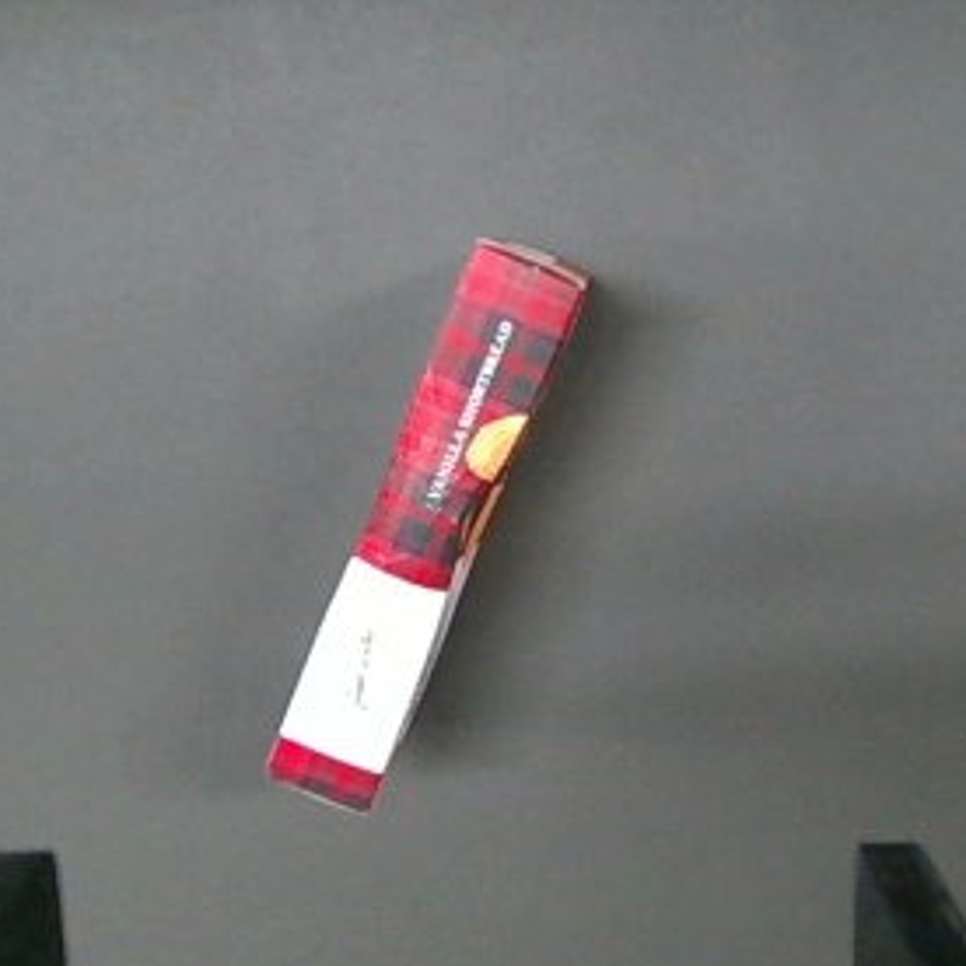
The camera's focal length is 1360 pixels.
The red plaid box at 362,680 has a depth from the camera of 19.5 inches.
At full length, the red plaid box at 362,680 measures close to 8.9 inches.
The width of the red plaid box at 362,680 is 1.6 inches.
